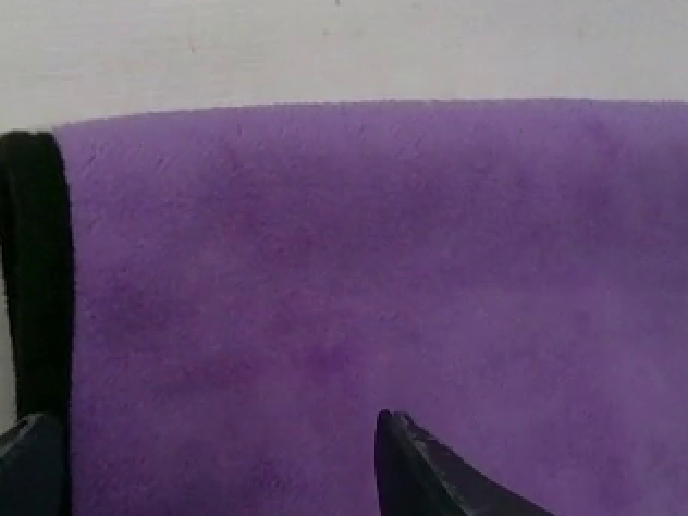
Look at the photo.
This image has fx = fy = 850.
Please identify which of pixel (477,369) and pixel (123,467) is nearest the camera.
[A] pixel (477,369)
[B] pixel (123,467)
[B]
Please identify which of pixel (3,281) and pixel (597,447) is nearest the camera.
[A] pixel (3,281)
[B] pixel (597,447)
[A]
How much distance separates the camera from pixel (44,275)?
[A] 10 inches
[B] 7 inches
[B]
